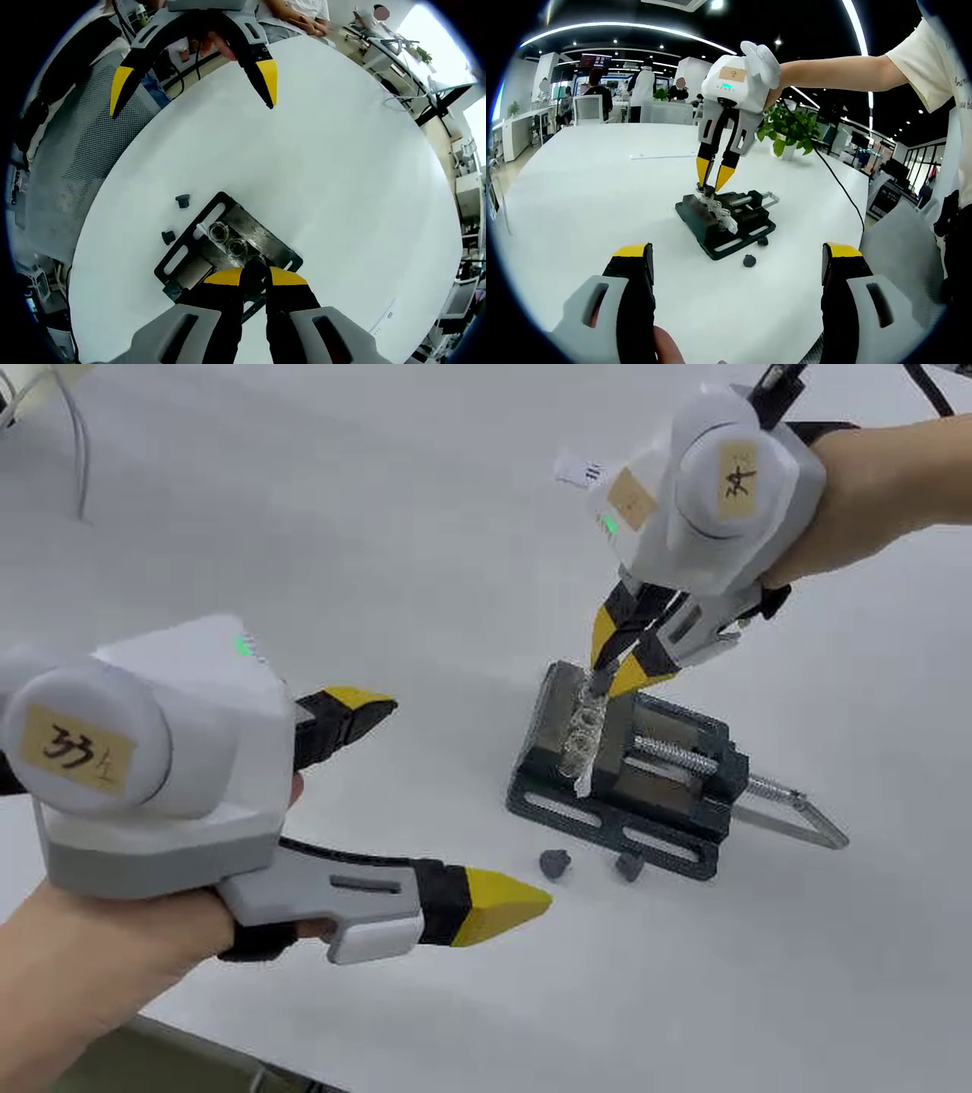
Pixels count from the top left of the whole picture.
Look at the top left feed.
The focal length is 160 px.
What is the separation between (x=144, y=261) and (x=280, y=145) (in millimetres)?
255

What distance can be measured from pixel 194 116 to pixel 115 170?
165 mm

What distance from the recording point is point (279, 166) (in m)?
0.208

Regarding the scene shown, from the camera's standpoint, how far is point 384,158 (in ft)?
0.722

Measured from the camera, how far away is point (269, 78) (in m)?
0.118

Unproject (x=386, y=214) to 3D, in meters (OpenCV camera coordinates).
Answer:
(0.232, 0.037, 0.201)

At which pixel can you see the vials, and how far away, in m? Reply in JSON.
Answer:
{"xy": [218, 231], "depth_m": 0.145}

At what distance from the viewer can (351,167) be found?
0.698 feet

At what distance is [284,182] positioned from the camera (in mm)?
205

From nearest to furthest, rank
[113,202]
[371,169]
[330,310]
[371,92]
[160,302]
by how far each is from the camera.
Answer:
[330,310]
[160,302]
[113,202]
[371,169]
[371,92]

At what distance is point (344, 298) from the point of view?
175 mm

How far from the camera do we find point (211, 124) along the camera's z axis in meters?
0.218

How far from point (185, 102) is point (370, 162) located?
32.8 centimetres

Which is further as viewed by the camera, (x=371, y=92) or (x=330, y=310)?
(x=371, y=92)

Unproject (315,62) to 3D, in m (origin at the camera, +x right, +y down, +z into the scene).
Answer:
(0.153, -0.304, 0.262)

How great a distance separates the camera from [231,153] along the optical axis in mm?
210

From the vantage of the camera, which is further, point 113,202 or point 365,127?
point 365,127

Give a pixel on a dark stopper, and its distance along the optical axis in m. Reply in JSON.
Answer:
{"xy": [254, 271], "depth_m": 0.119}

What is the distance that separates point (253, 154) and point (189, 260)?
0.504 feet
